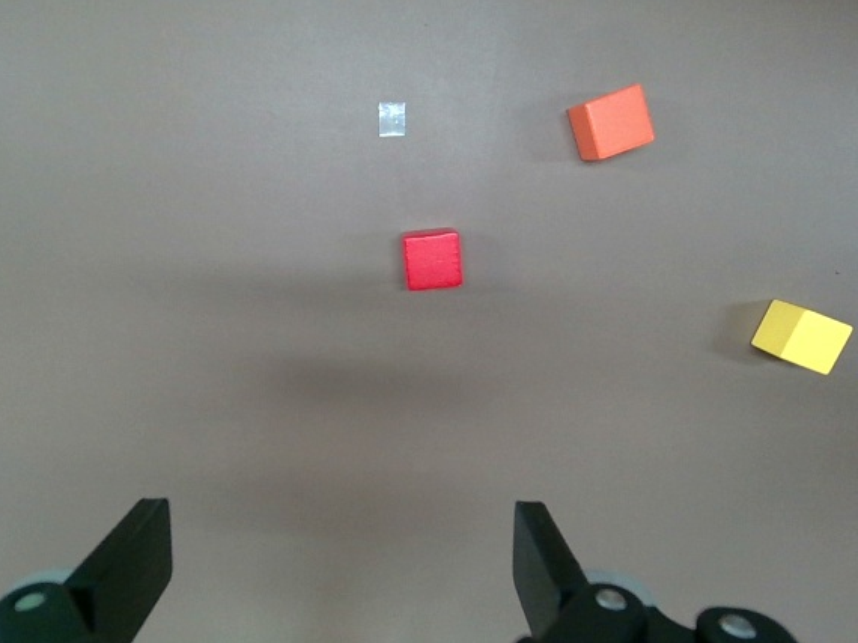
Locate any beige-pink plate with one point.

No beige-pink plate visible

